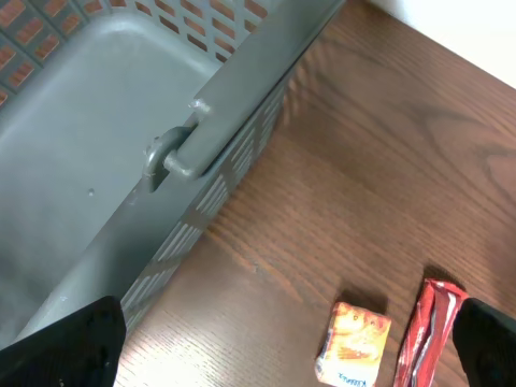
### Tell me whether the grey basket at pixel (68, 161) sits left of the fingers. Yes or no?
Yes.

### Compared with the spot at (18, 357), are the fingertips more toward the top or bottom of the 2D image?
Top.

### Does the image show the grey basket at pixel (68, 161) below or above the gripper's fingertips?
Above.

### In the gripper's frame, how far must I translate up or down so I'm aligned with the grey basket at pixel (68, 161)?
58 mm down.

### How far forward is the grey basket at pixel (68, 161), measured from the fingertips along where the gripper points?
273 mm.

